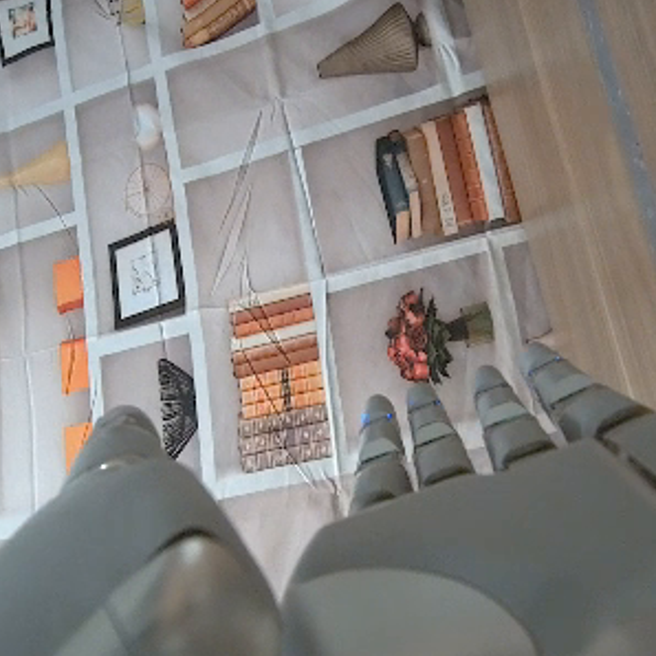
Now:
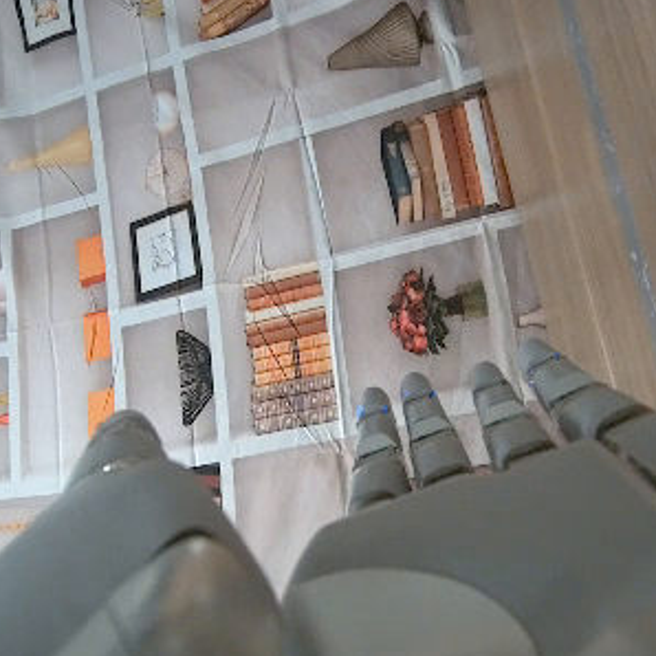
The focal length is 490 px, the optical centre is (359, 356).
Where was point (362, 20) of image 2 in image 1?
[354, 24]
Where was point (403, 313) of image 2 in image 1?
[402, 339]
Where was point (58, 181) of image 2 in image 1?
[34, 201]
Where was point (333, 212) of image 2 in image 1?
[325, 229]
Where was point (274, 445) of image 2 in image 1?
[263, 484]
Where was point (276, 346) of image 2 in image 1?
[264, 376]
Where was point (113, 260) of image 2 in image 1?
[91, 284]
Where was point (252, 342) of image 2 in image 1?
[238, 371]
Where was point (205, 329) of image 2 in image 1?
[189, 357]
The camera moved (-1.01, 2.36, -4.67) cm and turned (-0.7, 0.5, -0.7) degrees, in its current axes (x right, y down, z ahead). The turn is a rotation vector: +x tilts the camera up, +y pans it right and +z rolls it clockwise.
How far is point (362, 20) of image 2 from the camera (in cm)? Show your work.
Same point in image 1: (354, 24)
Lens distortion: small, but non-square pixels can throw off triangulation
Estimated depth: about 64.0 cm
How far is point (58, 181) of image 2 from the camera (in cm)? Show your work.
Same point in image 1: (34, 201)
Lens distortion: small, but non-square pixels can throw off triangulation
Estimated depth: about 70.4 cm
